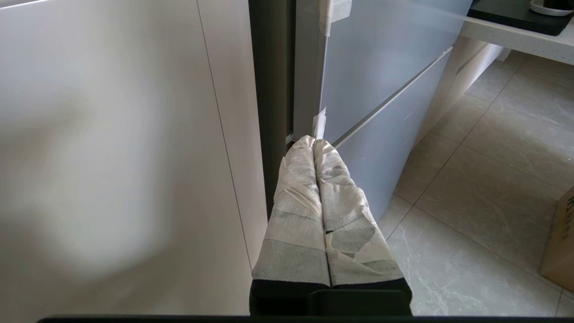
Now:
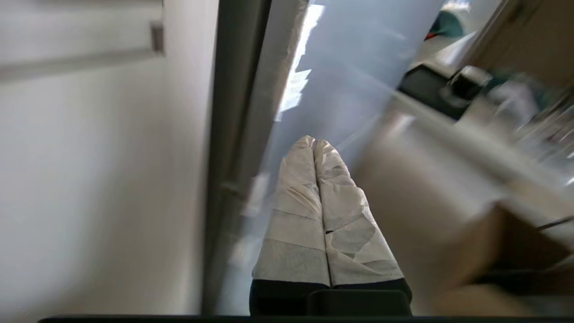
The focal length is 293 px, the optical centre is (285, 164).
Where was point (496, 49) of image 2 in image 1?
out of view
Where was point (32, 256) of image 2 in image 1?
[98, 200]
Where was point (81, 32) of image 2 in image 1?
out of view
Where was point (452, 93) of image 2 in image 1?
[544, 5]
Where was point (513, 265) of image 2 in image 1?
out of view
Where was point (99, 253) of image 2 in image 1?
[163, 205]
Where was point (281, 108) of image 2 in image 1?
[326, 16]
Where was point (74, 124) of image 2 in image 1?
[106, 45]
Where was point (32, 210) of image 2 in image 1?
[86, 147]
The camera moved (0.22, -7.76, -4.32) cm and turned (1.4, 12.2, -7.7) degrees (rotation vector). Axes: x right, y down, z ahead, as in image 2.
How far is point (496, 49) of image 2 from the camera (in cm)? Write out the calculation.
In image 1: out of view, so can't triangulate
Estimated depth ≈ 286.8 cm
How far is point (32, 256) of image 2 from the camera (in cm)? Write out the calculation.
In image 1: (98, 200)
Lens distortion: small
With the camera's turn undone = (98, 200) rotated by (-1.4, -12.2, 7.7) degrees = (-11, 180)
Disparity in y = 180 - 256 = -76 px
Pixels from centre = 180 - 164 = 16 px
Depth = (focal length * move down - pixels from centre * move ahead) / disparity = (293 * (-7.76) - 16 * (-4.32)) / (-76) = (-2273.68 - (-69.12)) / (-76) = -2204.56 / (-76) = 29.0 cm
